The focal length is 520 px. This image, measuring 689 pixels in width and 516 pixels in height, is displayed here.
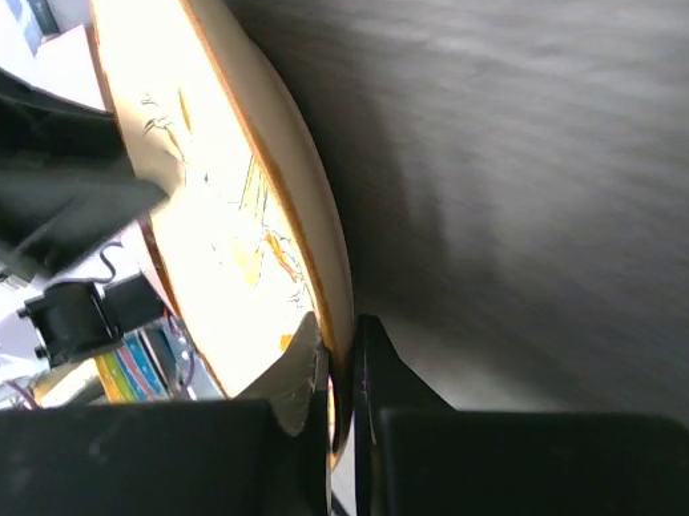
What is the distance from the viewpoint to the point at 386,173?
0.416 feet

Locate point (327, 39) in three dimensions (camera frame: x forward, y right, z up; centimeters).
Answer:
(12.4, -0.4, 5.2)

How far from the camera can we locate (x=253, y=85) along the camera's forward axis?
109mm

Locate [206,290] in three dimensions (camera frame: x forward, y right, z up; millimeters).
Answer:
(256, -67, -16)

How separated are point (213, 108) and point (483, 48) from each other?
0.11 meters

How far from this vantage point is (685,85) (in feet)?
0.20

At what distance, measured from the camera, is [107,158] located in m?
0.27

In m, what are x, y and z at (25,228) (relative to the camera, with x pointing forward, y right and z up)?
(0.249, -0.151, 0.014)

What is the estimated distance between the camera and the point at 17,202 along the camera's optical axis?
0.777 ft

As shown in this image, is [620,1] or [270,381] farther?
[270,381]

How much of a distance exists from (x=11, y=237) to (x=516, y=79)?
248mm

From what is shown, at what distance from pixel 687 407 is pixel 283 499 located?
0.215 ft

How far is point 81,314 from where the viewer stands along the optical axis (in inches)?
22.62

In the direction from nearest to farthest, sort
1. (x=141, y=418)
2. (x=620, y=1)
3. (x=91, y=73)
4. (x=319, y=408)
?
(x=141, y=418) < (x=620, y=1) < (x=319, y=408) < (x=91, y=73)

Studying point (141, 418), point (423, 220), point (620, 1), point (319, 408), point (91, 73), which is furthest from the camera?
point (91, 73)

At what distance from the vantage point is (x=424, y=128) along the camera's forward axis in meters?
0.11

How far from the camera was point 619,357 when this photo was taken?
0.09 metres

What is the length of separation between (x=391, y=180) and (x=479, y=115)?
36 millimetres

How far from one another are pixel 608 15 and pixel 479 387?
0.09 metres

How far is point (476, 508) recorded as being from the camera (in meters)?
0.03

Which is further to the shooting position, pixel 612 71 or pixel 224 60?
pixel 224 60

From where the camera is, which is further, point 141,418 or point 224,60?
point 224,60
